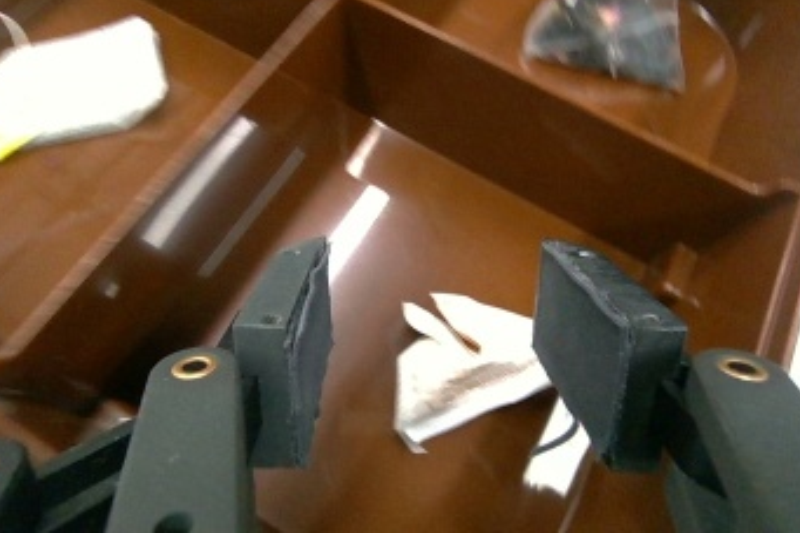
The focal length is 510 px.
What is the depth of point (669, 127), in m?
0.18
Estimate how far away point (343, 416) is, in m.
0.14
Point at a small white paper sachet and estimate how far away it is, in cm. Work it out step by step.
Position in the image: (468, 367)
Endpoints: (432, 316), (483, 414)
Size in the image = sqrt((483 - 432)^2 + (414 - 316)^2) = 110 px
Real size: about 3.1 cm
Distance from the camera = focal length * real size / size in the image = 510 * 3.1 / 110 = 14.4 cm
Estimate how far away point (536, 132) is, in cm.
14.2
